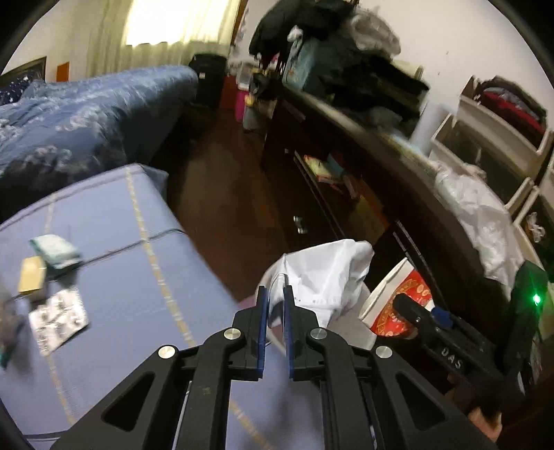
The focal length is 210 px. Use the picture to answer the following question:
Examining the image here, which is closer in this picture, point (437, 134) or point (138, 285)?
point (138, 285)

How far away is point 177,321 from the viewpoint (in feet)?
0.561

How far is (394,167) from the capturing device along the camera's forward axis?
0.376 m

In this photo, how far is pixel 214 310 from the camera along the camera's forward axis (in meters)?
0.190

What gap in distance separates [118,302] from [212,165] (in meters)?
1.304

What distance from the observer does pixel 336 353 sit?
0.214ft

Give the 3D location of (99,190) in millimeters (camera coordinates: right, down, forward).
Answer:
(-278, -75, 248)

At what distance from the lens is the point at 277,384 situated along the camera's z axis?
6.11 inches

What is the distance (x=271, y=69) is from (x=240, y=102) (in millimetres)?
742

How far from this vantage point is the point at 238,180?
1266 mm

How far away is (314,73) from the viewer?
26.69 inches

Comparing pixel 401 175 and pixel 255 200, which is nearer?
pixel 401 175

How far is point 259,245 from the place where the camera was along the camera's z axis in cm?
94.8

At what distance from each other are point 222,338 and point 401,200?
0.418 m

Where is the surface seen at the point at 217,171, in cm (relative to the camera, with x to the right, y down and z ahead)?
(-35.2, -42.6, 128.3)

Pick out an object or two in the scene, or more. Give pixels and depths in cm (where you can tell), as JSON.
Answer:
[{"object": "blister pack", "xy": [57, 318]}, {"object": "purple bedsheet", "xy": [121, 277], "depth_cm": 17.9}, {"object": "crumpled white tissue", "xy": [322, 273]}, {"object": "teal packet", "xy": [54, 249]}, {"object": "small tan box", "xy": [32, 277]}]

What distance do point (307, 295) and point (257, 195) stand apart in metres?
1.129

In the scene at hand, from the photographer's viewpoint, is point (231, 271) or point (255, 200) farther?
point (255, 200)
